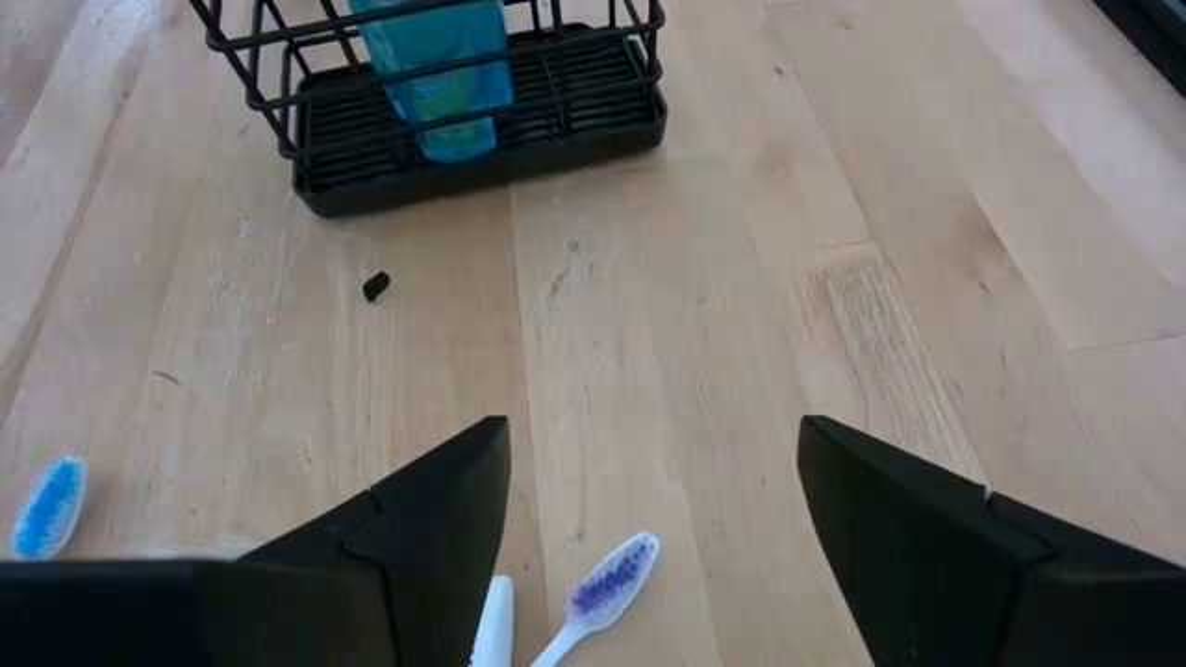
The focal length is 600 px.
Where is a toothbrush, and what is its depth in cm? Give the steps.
Position in the image: (603, 595)
Opposite edges: (578, 585), (614, 622)
Size in pixels = sqrt((614 - 578)^2 + (622 - 585)^2) = 52 px
Real size: about 1.4 cm
Depth = focal length * real size / size in pixels = 600 * 1.4 / 52 = 16.2 cm
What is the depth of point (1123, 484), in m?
0.184
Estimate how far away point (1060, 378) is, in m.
0.202
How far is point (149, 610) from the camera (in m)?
0.035
